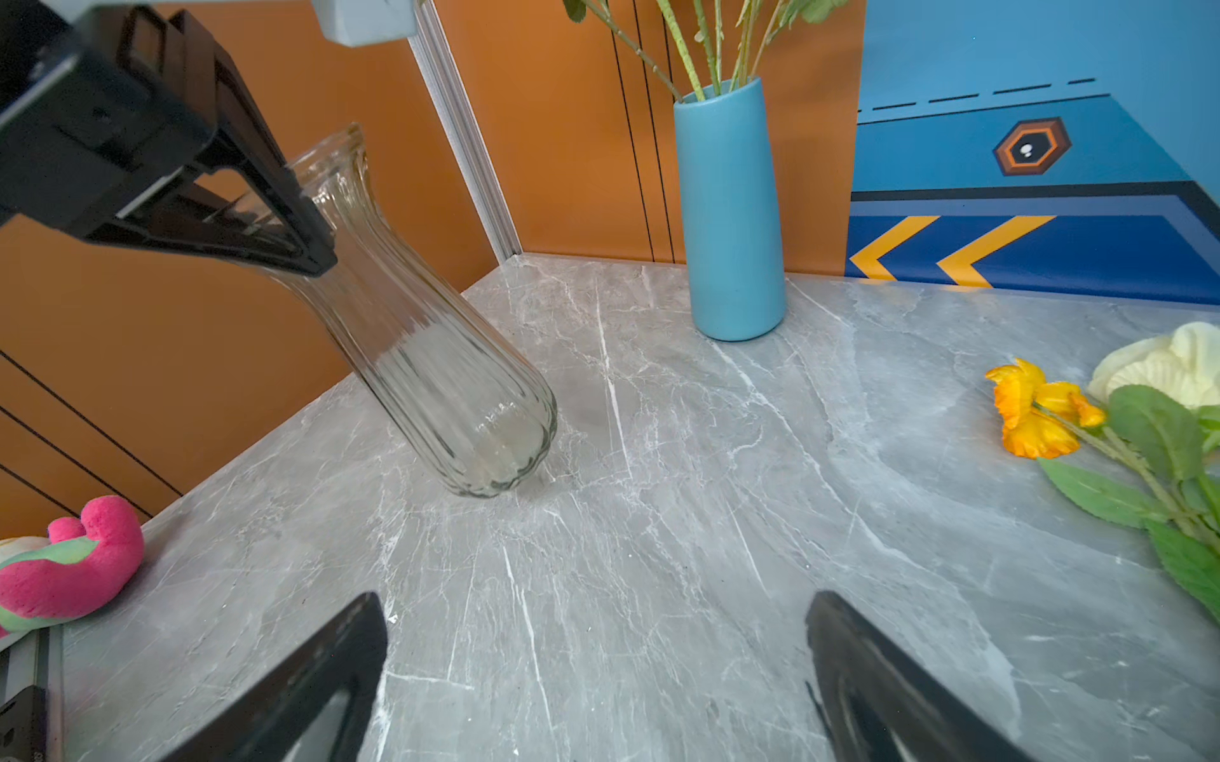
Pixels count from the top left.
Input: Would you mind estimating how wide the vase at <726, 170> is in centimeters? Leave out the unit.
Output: 8.5
